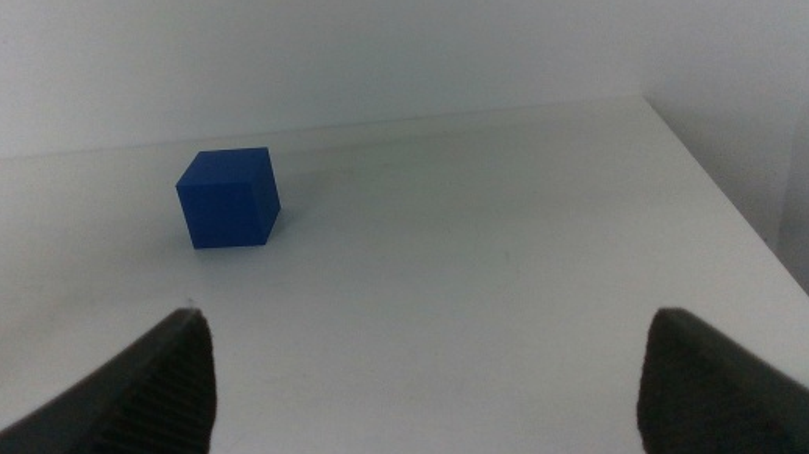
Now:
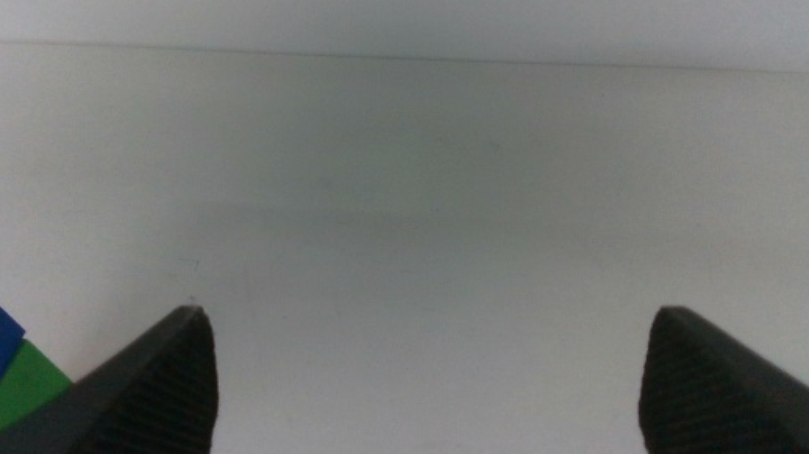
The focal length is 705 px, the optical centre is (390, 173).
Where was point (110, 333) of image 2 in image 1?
out of view
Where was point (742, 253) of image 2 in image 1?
[573, 204]
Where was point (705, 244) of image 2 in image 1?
[538, 202]
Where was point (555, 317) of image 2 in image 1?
[400, 267]
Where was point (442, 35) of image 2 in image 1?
[293, 98]
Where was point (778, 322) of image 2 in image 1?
[611, 241]
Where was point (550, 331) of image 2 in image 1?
[396, 277]
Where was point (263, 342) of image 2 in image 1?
[93, 324]
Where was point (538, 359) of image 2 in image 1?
[383, 297]
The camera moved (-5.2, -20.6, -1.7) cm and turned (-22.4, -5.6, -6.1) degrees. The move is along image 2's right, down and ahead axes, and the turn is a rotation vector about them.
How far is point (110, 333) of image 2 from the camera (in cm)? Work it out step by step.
Same point in image 1: out of view, so can't triangulate
Depth ~ 46.1 cm
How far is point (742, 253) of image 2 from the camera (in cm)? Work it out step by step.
Same point in image 1: (573, 204)
Lens distortion: small
Corrected for the turn = (573, 204) rotated by (22.4, 5.6, 6.1) degrees = (673, -59)
Parallax in y = -59 - 253 = -312 px
Pixels from centre = -59 - 173 = -232 px
Depth = (focal length * move down - pixels from centre * move ahead) / parallax = (705 * (-20.6) - (-232) * (-1.7)) / (-312) = (-14523 - 394.4) / (-312) = -14917.4 / (-312) = 47.8 cm
